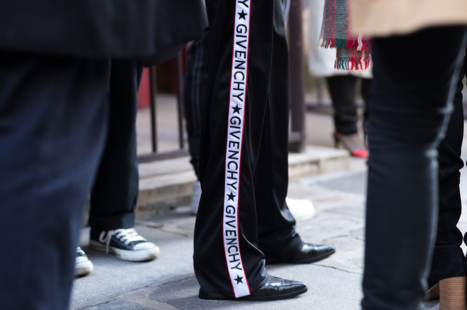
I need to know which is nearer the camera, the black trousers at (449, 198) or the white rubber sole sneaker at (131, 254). The black trousers.
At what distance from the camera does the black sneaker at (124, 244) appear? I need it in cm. 321.1 cm.
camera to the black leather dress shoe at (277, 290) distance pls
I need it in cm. 279.2 cm.
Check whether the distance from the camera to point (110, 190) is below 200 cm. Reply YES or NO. NO.
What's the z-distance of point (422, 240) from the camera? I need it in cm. 209.0 cm.
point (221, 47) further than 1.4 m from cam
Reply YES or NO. YES.
